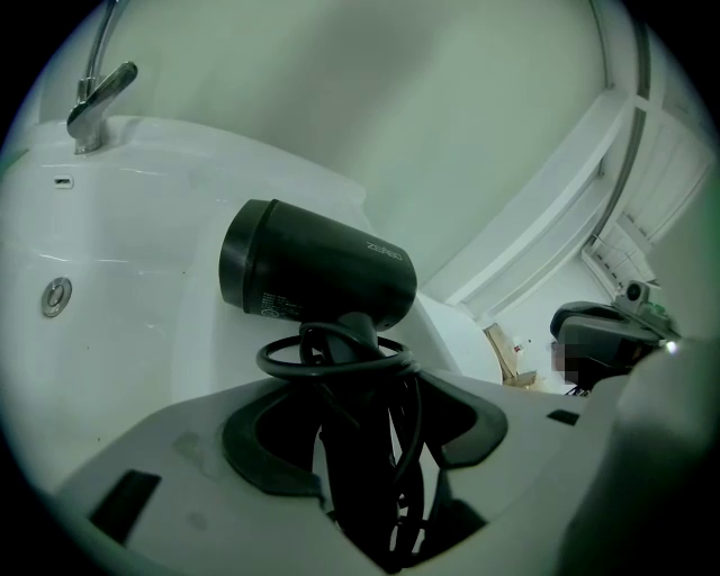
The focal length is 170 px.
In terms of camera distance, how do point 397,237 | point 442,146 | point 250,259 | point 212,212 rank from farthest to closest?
1. point 397,237
2. point 442,146
3. point 212,212
4. point 250,259

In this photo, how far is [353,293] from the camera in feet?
0.363

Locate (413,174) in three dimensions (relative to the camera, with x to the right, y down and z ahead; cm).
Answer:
(15.9, -34.6, 45.8)

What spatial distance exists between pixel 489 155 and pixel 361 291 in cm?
74.5

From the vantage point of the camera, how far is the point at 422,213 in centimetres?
59.1

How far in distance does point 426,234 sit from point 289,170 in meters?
0.604

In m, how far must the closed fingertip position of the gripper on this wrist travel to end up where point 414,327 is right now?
0.090

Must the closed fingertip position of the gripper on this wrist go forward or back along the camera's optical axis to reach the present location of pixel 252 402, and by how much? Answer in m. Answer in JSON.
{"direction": "back", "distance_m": 0.053}

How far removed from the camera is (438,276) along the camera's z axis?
3.200 feet

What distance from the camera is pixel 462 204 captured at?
605mm

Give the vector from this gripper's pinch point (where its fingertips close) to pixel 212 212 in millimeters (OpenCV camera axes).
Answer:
(-183, -141, 41)

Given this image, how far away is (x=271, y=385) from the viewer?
72 mm

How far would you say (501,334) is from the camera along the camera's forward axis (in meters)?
1.366

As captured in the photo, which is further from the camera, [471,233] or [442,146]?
[471,233]

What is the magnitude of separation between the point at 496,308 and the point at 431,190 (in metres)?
1.600

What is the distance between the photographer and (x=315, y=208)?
0.278 meters

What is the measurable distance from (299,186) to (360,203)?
12.6cm

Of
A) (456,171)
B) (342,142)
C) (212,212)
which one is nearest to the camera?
(212,212)

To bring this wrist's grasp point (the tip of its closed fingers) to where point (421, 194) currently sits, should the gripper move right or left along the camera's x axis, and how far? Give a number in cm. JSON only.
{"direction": "right", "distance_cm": 19.5}

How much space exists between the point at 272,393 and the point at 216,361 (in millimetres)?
71

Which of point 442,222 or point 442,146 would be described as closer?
point 442,146

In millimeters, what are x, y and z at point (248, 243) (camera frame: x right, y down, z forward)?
(-72, -27, 94)

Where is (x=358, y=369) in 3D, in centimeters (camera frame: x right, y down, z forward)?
(-0.2, 4.1, 7.9)

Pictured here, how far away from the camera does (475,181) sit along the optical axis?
0.522 metres

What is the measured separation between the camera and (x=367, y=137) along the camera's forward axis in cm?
33.8

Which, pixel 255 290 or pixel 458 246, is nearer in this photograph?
pixel 255 290

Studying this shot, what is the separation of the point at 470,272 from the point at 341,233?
95.8 centimetres
